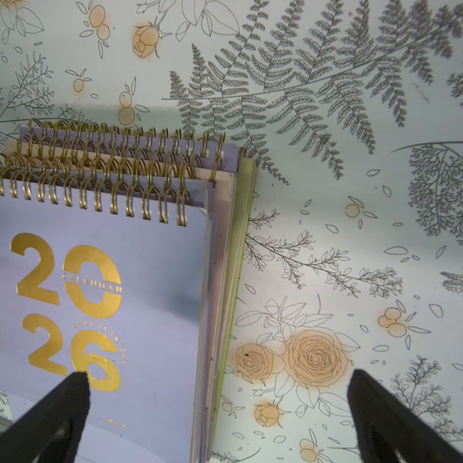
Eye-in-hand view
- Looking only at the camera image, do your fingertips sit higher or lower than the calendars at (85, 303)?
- Lower
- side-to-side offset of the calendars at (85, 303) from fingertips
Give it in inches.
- Left: 2.7 inches
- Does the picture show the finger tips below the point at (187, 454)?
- No
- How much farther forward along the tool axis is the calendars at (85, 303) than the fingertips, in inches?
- Approx. 1.9 inches
